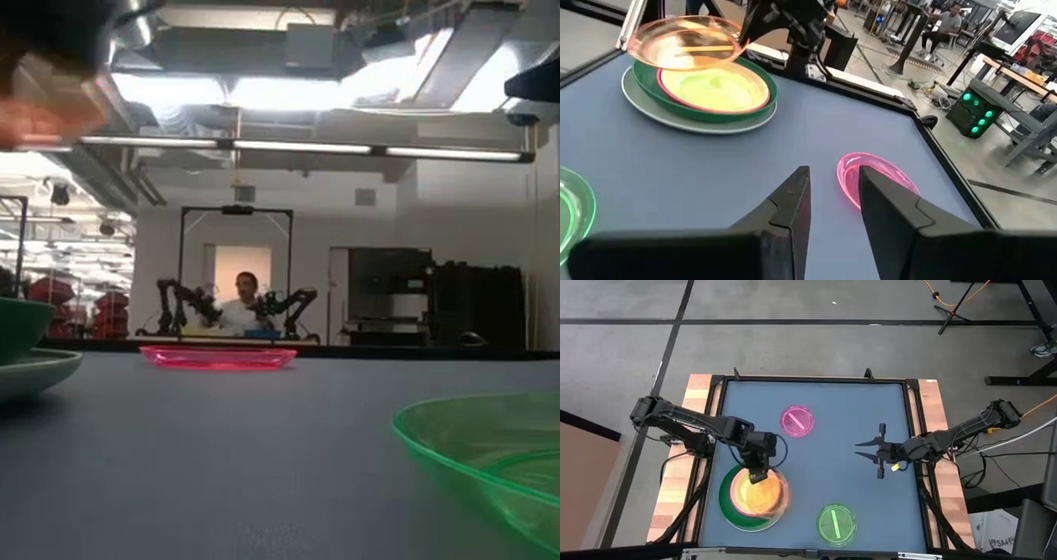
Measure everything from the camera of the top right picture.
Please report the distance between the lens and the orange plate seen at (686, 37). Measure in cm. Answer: 34.5 centimeters.
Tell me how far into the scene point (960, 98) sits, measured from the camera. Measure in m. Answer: 3.249 meters.
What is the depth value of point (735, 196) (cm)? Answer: 32.4 centimeters.
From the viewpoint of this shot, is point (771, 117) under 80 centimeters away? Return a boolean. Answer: True
